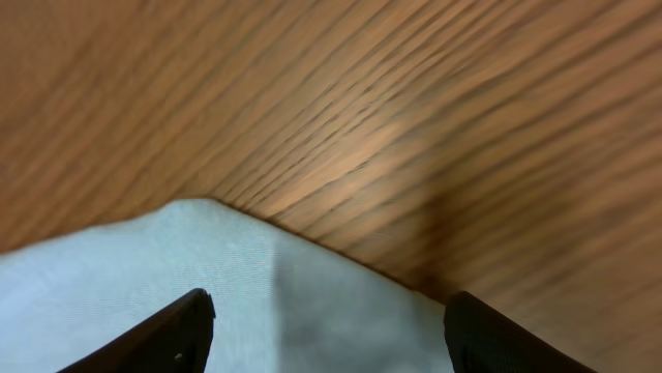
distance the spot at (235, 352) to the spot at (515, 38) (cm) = 17.0
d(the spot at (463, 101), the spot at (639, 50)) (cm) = 5.8
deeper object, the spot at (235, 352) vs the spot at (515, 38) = spot at (235, 352)
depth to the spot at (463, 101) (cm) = 12.5
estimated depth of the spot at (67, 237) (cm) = 16.7
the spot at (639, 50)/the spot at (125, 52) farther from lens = spot at (125, 52)
